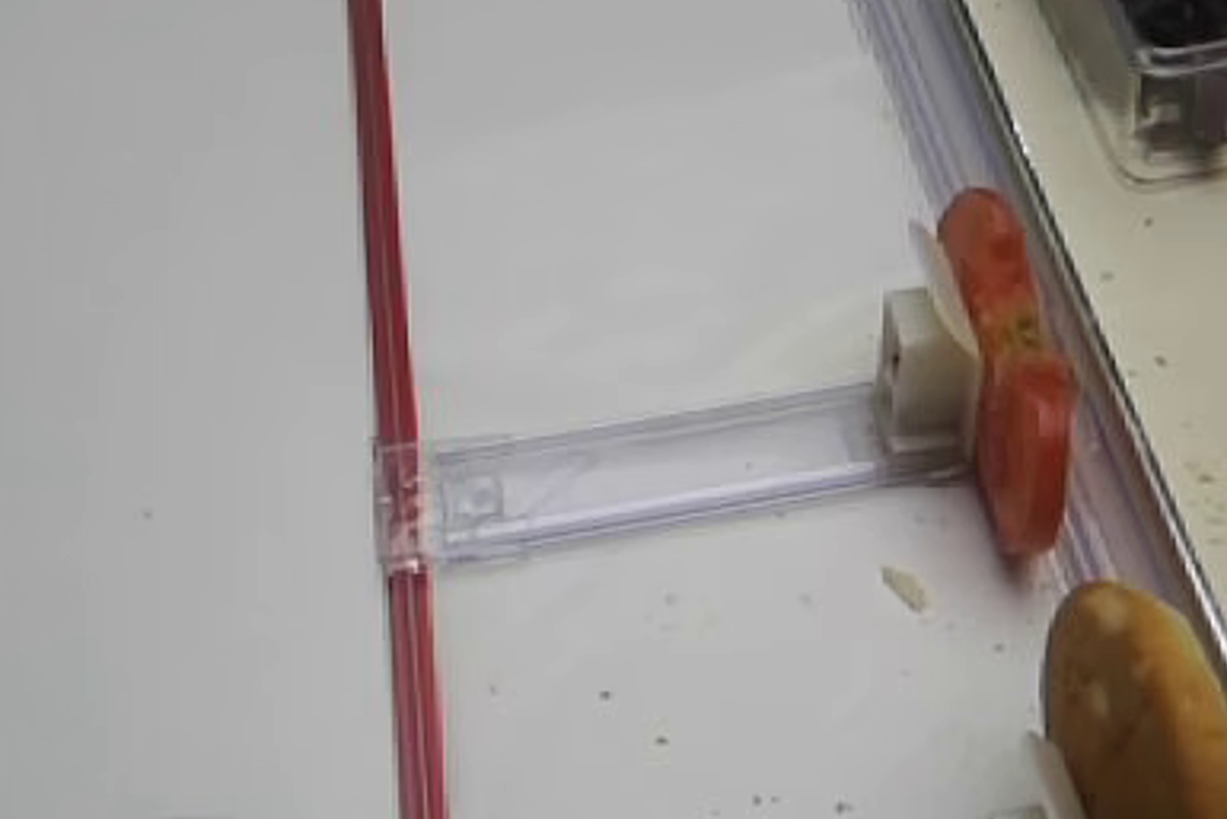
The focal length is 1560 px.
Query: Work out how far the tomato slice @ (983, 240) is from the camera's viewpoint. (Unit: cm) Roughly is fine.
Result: 37cm
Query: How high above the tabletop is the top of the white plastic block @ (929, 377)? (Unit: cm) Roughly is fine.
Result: 5cm
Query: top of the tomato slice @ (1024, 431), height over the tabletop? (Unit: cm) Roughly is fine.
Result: 6cm
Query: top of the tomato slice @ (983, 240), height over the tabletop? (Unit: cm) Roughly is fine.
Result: 6cm
